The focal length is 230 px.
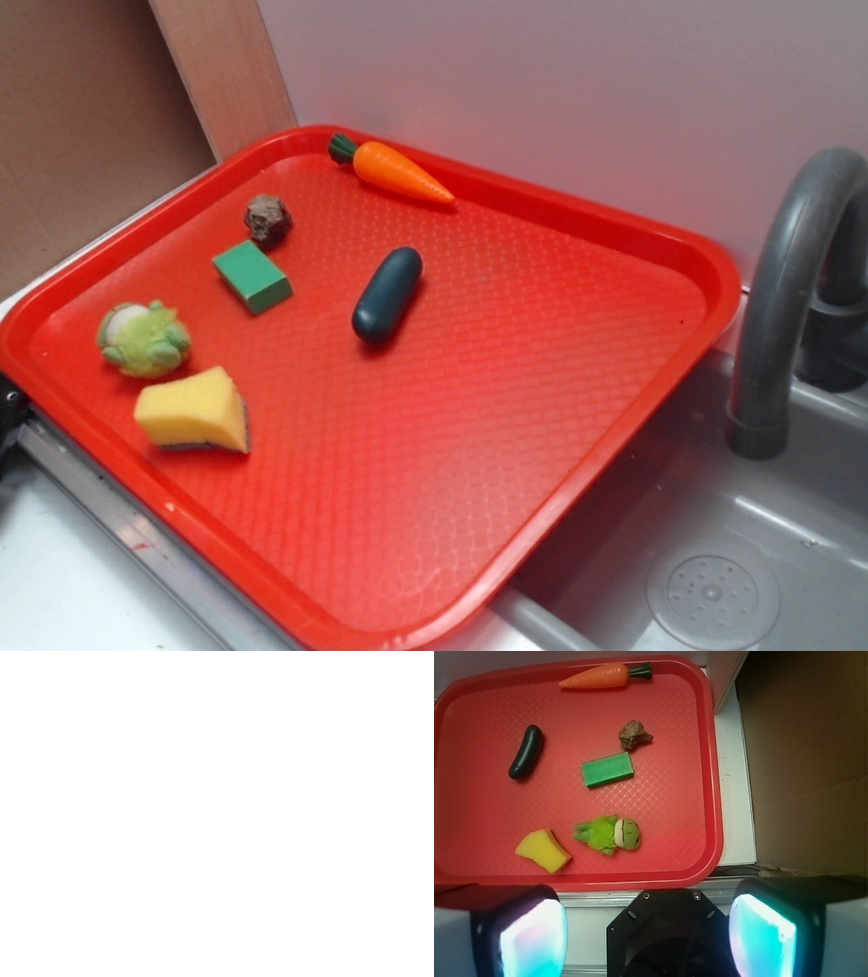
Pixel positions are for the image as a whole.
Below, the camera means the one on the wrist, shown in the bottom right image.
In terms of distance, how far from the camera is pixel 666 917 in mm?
247

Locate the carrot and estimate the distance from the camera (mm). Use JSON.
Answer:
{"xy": [603, 676], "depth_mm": 291}

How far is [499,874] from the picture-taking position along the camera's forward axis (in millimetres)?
281

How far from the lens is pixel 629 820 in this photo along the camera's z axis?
0.27 meters

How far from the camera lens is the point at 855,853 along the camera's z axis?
0.500 feet

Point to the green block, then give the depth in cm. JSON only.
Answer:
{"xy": [607, 770], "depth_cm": 27.8}

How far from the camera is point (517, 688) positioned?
30.5 cm

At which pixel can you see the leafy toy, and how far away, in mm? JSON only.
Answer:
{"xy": [609, 833], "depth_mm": 258}

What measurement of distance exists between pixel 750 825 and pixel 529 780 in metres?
0.30

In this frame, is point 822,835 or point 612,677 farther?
point 612,677

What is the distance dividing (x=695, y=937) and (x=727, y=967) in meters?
0.04

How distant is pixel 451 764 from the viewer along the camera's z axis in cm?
29.4

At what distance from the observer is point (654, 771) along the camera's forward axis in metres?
0.30

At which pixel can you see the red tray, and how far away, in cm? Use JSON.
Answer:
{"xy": [709, 788], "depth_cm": 28.9}

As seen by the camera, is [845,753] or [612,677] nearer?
[845,753]

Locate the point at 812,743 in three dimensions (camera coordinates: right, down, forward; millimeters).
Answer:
(137, -60, 187)

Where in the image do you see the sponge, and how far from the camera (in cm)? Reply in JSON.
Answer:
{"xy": [543, 850], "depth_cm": 26.2}

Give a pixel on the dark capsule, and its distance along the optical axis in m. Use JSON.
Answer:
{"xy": [525, 752], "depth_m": 0.276}

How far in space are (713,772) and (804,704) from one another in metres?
0.12

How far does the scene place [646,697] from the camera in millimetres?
308

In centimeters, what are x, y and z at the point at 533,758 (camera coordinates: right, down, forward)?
(-15.3, -7.3, 28.4)

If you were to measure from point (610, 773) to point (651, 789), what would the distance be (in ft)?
0.18

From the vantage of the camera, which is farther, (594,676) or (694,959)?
(594,676)
